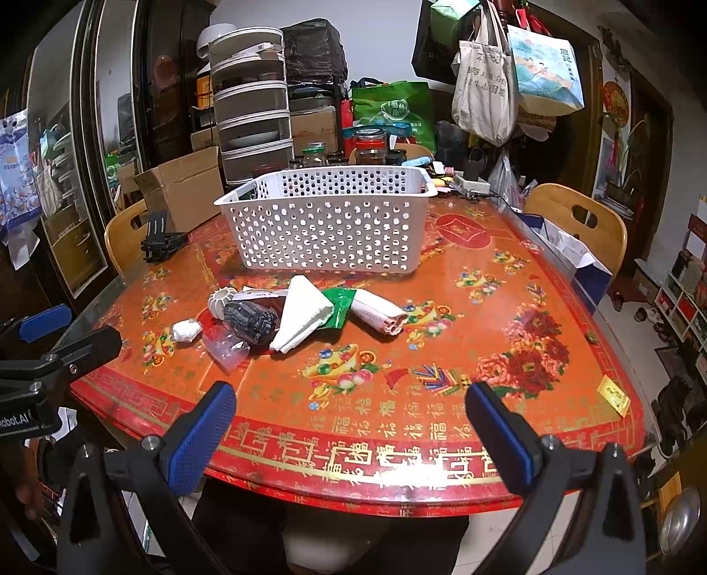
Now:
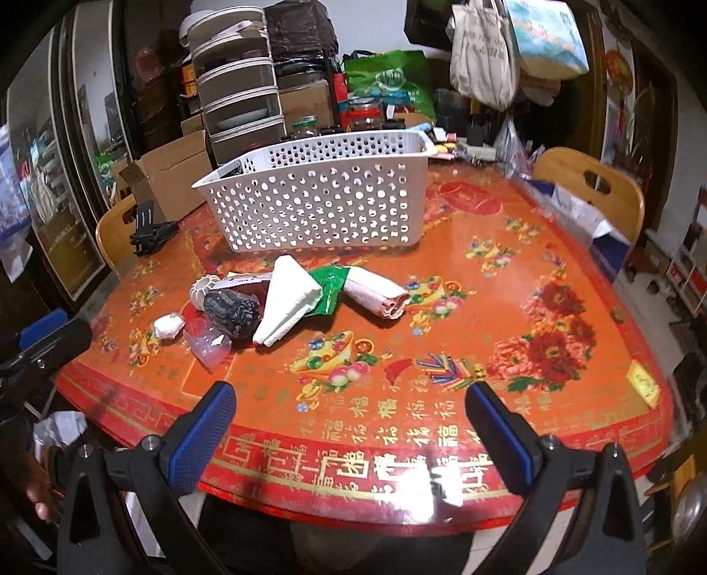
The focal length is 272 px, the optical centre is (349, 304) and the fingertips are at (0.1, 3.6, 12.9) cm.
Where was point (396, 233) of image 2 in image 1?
[396, 262]
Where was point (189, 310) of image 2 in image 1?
[205, 317]
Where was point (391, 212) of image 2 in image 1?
[393, 243]
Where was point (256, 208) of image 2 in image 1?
[274, 230]
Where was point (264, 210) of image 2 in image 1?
[280, 233]
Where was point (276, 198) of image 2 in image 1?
[293, 223]
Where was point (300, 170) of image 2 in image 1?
[316, 201]
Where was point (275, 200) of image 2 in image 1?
[292, 225]
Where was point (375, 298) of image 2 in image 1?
[378, 317]
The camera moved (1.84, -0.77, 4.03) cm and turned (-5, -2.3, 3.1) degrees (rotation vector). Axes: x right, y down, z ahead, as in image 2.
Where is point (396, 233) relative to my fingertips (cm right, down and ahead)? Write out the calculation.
Match in image 1: (396, 262)
Lens distortion: small
Without the rotation = (396, 262) rotated by (5, 2.3, -3.1) degrees = (405, 234)
Shift in x = 405 − 396 = 9 px, too small to triangulate
Depth by eye ≈ 30.7 cm
Right of the camera ≈ 5.5 cm
Down from the camera ≈ -8.2 cm
From the fingertips = (right, down, depth) − fingertips = (5.5, -8.2, 30.7) − (0.1, 3.6, 12.9) = (5.4, -11.8, 17.8) cm
Between the fingers? no
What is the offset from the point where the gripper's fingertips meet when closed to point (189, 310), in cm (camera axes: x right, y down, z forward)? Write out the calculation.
Match in image 1: (205, 317)
Lens distortion: too large to triangulate
Depth by eye ≈ 30.1 cm
Right of the camera ≈ -20.3 cm
Down from the camera ≈ 0.8 cm
From the fingertips = (right, down, depth) − fingertips = (-20.3, 0.8, 30.1) − (0.1, 3.6, 12.9) = (-20.4, -2.8, 17.2) cm
Between the fingers? no
